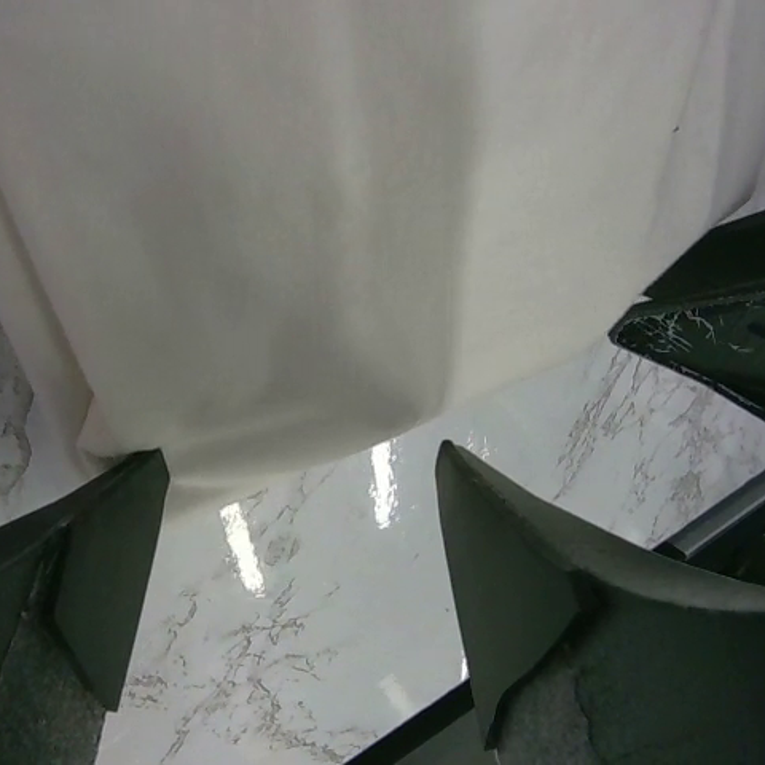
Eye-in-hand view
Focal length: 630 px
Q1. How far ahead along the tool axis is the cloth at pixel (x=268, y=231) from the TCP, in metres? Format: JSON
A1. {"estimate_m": 0.028}

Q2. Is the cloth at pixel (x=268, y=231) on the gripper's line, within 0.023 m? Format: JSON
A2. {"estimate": false}

